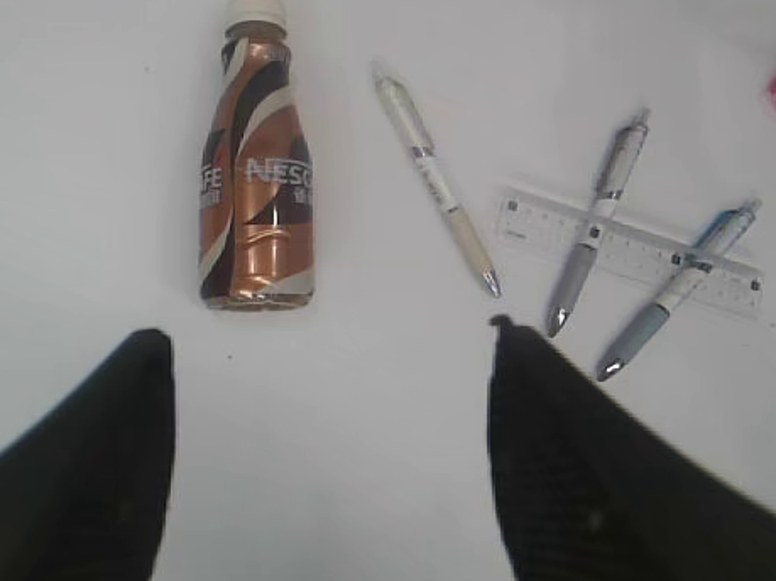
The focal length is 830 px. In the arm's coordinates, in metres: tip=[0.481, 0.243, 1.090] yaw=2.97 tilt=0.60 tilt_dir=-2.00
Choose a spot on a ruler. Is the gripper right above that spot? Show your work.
Ruler: at (541, 225)
Spot straight below the gripper: (217, 354)
Gap right in the image ≈ 0.180 m
Gap up in the image ≈ 0.074 m
Image right, in the arm's axes = (cos(yaw), sin(yaw)) = (cos(2.97), sin(2.97)) = (-0.985, 0.171)
Image up, in the arm's axes = (-sin(yaw), cos(yaw)) = (-0.171, -0.985)
Move = gap right * image right + gap up * image up = 0.180 * (-0.985, 0.171) + 0.074 * (-0.171, -0.985) = (-0.190, -0.042) m
Goal = tip + move = (0.481, 0.243) + (-0.190, -0.042) = (0.291, 0.201) m
Distance to move = sqrt((-0.190)^2 + (-0.042)^2) = 0.195 m
Lined up (within 0.02 m)? 0.195 >= 0.02, so no
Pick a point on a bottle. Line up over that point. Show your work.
Bottle: at (256, 264)
Spot straight below the gripper: (217, 354)
Gap right in the image ≈ 0.014 m
Gap up in the image ≈ 0.042 m
Image right, in the arm's axes = (cos(yaw), sin(yaw)) = (cos(2.97), sin(2.97)) = (-0.985, 0.171)
Image up, in the arm's axes = (-sin(yaw), cos(yaw)) = (-0.171, -0.985)
Move = gap right * image right + gap up * image up = 0.014 * (-0.985, 0.171) + 0.042 * (-0.171, -0.985) = (-0.021, -0.039) m
Goal = tip + move = (0.481, 0.243) + (-0.021, -0.039) = (0.460, 0.204) m
Distance to move = sqrt((-0.021)^2 + (-0.039)^2) = 0.044 m
Lined up already (within 0.02 m)? 0.044 >= 0.02, so no
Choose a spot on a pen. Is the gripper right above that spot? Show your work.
Pen: at (394, 95)
Spot straight below the gripper: (217, 354)
Gap right in the image ≈ 0.094 m
Gap up in the image ≈ 0.144 m
Image right, in the arm's axes = (cos(yaw), sin(yaw)) = (cos(2.97), sin(2.97)) = (-0.985, 0.171)
Image up, in the arm's axes = (-sin(yaw), cos(yaw)) = (-0.171, -0.985)
Move = gap right * image right + gap up * image up = 0.094 * (-0.985, 0.171) + 0.144 * (-0.171, -0.985) = (-0.117, -0.126) m
Goal = tip + move = (0.481, 0.243) + (-0.117, -0.126) = (0.364, 0.117) m
Distance to move = sqrt((-0.117)^2 + (-0.126)^2) = 0.172 m
Lined up (within 0.02 m)? 0.172 >= 0.02, so no
